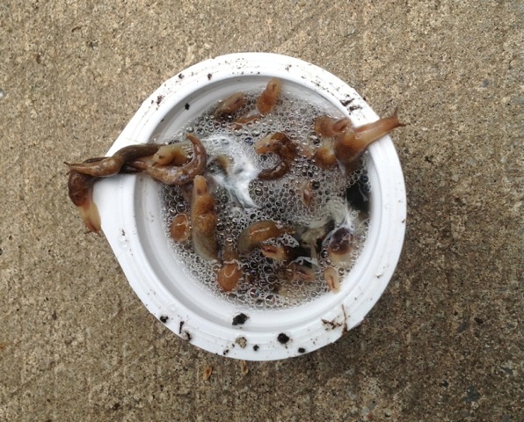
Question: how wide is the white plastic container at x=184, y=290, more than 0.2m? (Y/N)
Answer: N

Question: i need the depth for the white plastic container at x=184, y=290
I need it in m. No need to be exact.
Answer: 0.30m

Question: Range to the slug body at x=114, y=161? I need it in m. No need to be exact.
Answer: 0.28m

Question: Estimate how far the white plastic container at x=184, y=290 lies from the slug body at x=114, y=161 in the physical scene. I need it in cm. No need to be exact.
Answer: 6cm

